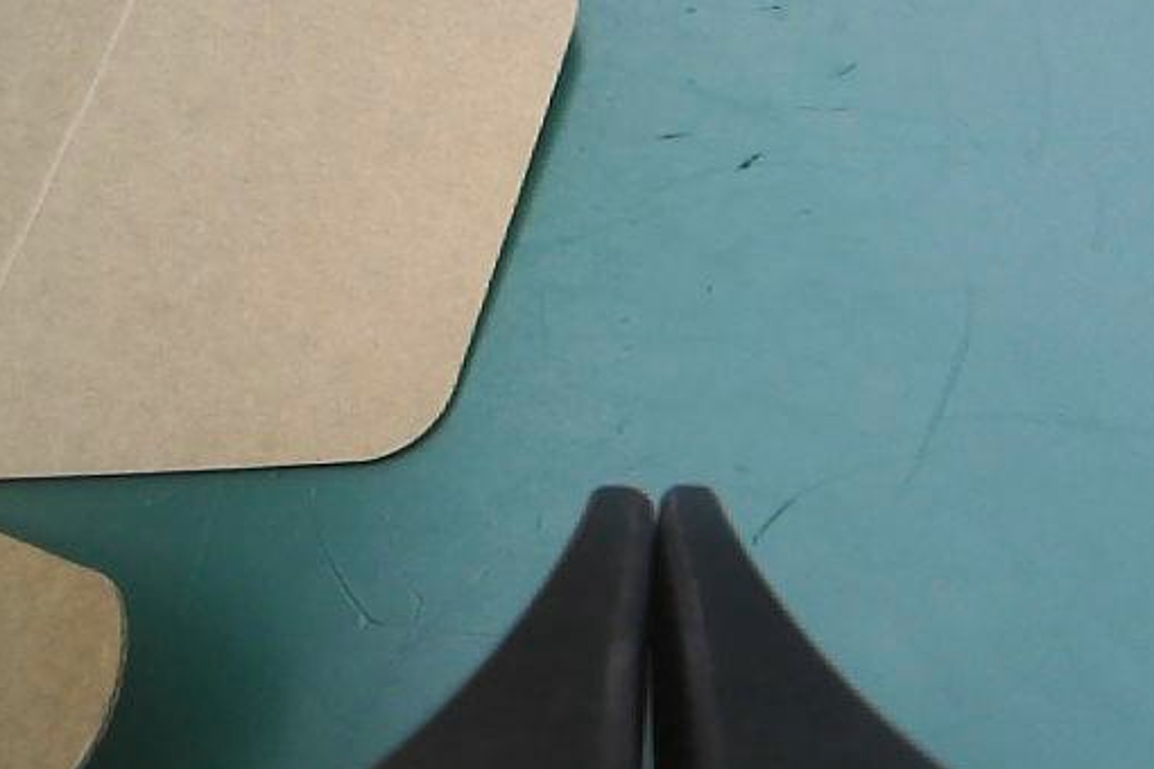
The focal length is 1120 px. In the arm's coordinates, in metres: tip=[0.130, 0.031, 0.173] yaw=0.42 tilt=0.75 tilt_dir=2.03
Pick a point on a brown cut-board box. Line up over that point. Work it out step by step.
Brown cut-board box: at (238, 64)
Where the gripper would land: (658, 637)
Offset right in the picture ≈ -0.098 m
Offset up in the picture ≈ 0.122 m
Picture right, in the arm's axes = (cos(yaw), sin(yaw)) = (cos(0.42), sin(0.42)) = (0.913, 0.408)
Picture up, in the arm's axes = (-sin(yaw), cos(yaw)) = (-0.408, 0.913)
Move = offset right * picture right + offset up * picture up = -0.098 * (0.913, 0.408) + 0.122 * (-0.408, 0.913) = (-0.139, 0.071) m
Target = tip + move = (0.130, 0.031) + (-0.139, 0.071) = (-0.009, 0.102) m
Length of the move = sqrt((-0.139)^2 + 0.071^2) = 0.156 m
Already lined up (within 0.02 m)? 0.156 >= 0.02, so no
